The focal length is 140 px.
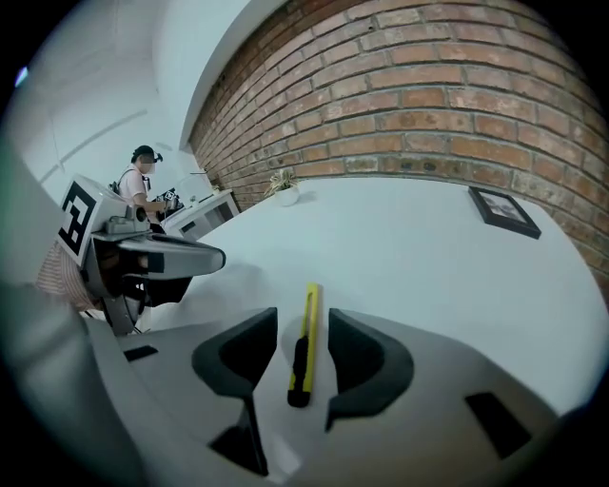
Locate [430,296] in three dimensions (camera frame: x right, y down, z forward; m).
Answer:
(0.106, 0.047, 0.095)

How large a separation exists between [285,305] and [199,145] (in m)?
1.696

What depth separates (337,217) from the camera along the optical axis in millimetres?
247

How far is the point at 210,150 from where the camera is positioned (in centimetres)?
96.4

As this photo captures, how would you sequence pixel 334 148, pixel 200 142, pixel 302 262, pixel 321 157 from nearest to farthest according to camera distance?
pixel 302 262, pixel 334 148, pixel 321 157, pixel 200 142

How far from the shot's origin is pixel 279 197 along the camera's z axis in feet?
1.093

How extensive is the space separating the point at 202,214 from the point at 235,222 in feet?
2.736

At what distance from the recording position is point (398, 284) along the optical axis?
0.115 meters

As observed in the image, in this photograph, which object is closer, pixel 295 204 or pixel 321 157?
pixel 295 204

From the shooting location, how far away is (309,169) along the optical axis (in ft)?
1.739

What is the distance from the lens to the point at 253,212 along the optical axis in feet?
1.292

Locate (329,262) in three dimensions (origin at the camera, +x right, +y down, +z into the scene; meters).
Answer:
(0.028, 0.024, 0.165)

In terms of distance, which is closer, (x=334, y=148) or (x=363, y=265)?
(x=363, y=265)

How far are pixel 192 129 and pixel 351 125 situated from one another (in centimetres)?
155.9

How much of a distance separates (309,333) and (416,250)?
0.142 meters

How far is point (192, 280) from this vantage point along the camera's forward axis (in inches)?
8.23

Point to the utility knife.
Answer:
[304, 350]

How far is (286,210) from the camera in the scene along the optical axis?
335 millimetres
